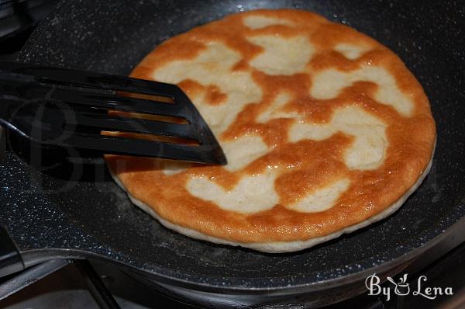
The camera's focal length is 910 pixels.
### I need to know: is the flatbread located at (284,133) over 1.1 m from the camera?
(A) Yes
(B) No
(B) No

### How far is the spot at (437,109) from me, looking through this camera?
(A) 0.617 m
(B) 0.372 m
(A) 0.617 m

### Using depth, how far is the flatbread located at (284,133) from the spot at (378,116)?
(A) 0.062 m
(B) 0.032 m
(A) 0.062 m

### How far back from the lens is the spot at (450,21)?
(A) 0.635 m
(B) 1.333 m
(A) 0.635 m

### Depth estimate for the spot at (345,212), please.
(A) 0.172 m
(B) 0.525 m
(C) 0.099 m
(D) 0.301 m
(B) 0.525 m

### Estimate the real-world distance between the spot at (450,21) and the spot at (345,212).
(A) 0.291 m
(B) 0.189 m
(B) 0.189 m

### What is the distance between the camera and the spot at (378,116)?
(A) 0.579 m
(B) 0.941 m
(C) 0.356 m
(A) 0.579 m

